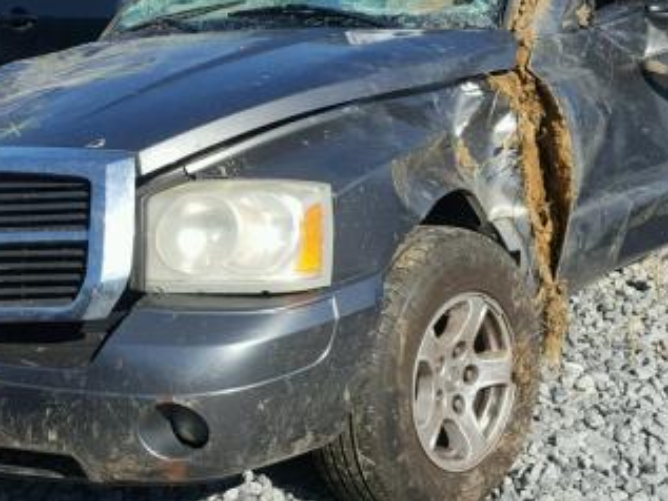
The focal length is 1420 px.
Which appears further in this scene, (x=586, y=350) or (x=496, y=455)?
(x=586, y=350)

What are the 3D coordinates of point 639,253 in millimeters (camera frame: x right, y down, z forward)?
(1025, 10, 4814)

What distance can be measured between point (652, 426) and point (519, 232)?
31.5 inches

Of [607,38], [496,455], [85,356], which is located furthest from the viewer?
[607,38]

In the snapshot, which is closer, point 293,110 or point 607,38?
point 293,110

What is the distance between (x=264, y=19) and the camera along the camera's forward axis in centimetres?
442

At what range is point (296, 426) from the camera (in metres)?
3.23

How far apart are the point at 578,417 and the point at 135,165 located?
1.83 metres

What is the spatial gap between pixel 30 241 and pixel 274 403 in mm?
683

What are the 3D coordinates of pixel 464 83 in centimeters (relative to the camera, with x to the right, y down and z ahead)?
(36, -47, 396)

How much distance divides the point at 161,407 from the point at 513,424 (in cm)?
113

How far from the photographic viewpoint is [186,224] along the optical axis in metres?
3.27

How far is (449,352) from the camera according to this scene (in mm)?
3668

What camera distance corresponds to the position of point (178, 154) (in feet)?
10.9

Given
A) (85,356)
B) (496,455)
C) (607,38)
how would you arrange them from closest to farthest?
(85,356), (496,455), (607,38)

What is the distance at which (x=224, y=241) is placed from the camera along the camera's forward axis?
3266 millimetres

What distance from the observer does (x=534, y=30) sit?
14.0 ft

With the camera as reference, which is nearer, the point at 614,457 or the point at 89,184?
the point at 89,184

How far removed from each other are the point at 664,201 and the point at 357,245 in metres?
1.79

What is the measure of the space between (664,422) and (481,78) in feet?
4.11

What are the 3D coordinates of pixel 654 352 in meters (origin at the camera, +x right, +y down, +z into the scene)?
(1.13, 0.36, 5.06)

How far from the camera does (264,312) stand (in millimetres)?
3172

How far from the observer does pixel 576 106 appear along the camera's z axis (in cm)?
432
